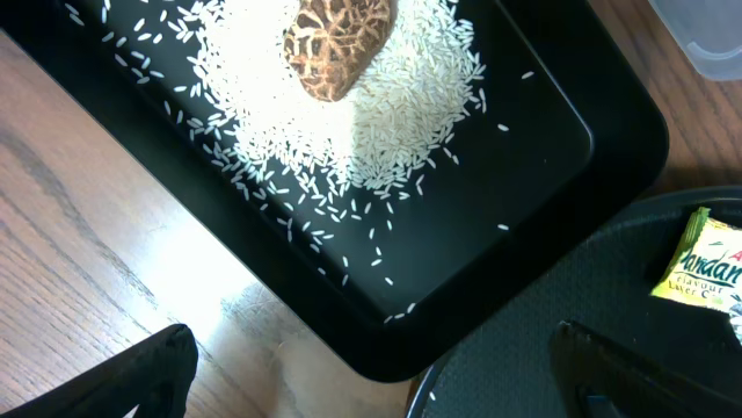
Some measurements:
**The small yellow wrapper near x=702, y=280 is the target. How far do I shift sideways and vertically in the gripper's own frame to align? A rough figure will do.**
right: 19 cm / down: 6 cm

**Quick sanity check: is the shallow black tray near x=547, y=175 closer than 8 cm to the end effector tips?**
no

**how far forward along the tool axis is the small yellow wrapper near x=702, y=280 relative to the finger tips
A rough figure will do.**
about 11 cm

